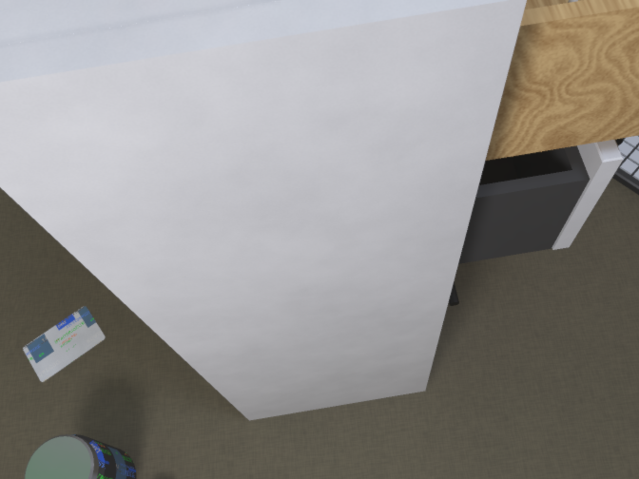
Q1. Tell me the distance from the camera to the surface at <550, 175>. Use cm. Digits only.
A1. 36.7

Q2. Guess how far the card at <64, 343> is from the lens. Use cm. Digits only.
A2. 76.1

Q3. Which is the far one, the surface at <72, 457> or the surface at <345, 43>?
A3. surface at <72, 457>

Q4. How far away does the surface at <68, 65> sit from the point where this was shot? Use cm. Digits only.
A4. 20.1

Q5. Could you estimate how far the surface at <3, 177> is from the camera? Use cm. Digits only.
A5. 24.5

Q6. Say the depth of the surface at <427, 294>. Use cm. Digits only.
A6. 42.3

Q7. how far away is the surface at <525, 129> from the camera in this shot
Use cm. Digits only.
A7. 30.9

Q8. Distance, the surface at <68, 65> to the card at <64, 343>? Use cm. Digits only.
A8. 63.0

